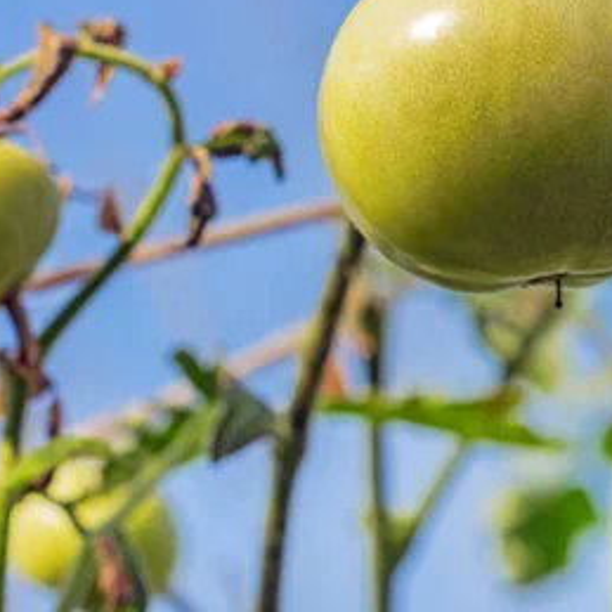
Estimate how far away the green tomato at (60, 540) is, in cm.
100.4
